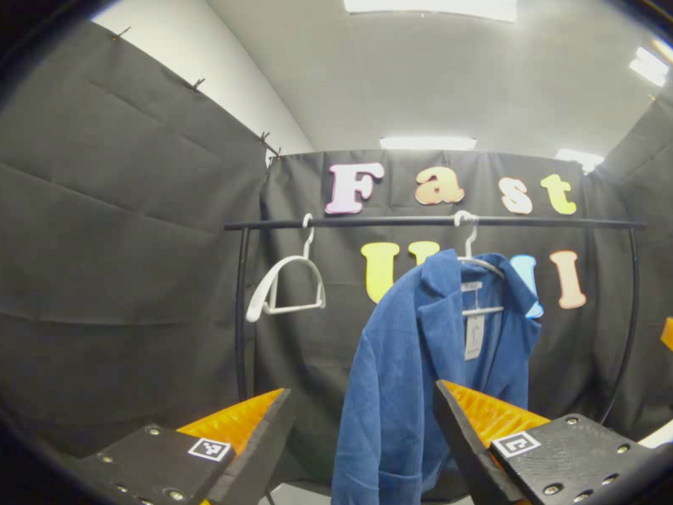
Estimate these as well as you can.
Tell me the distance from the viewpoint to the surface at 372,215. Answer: That's 124 cm.
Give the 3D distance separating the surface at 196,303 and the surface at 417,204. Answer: approx 108 cm
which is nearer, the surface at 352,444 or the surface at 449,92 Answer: It's the surface at 352,444.
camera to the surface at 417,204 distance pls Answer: About 122 cm from the camera.
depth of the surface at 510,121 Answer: Close to 214 cm.
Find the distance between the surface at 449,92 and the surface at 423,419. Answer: That's roughly 277 cm.
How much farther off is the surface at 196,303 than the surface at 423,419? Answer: Looks like 61 cm.
